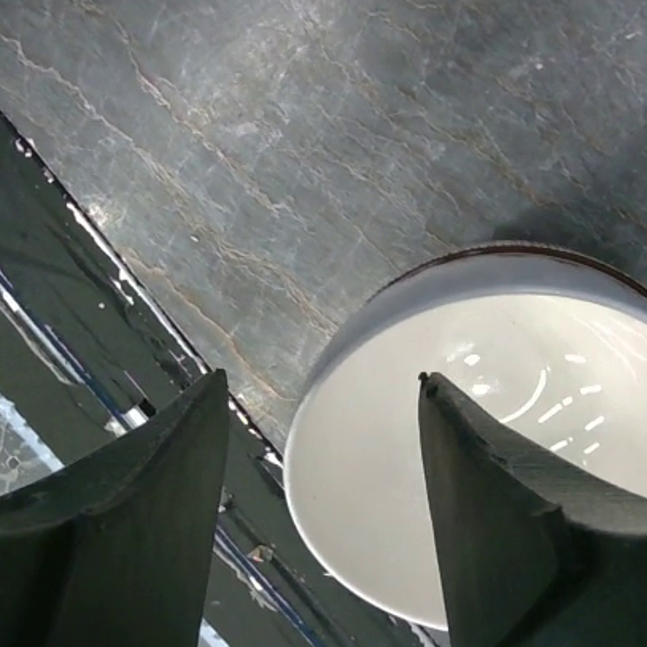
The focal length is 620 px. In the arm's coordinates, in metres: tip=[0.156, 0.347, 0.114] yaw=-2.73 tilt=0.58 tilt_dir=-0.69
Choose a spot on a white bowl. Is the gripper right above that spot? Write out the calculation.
White bowl: pixel (561, 345)
Where the gripper would land: (327, 385)
Gap right in the picture ~ 0.059 m
Gap up in the picture ~ -0.006 m, after correcting for the viewing angle (in raw pixels, the point is above the landing spot)
Picture right, in the arm's axes = (cos(yaw), sin(yaw)) = (cos(-2.73), sin(-2.73)) = (-0.916, -0.400)
Picture up, in the arm's axes = (-sin(yaw), cos(yaw)) = (0.400, -0.916)
Move = gap right * picture right + gap up * picture up = 0.059 * (-0.916, -0.400) + (-0.006) * (0.400, -0.916) = (-0.056, -0.018) m
Target = tip + move = (0.156, 0.347) + (-0.056, -0.018) = (0.100, 0.329) m
Distance to move = sqrt((-0.056)**2 + (-0.018)**2) = 0.059 m
Lined up (within 0.02 m)? 0.059 >= 0.02, so no
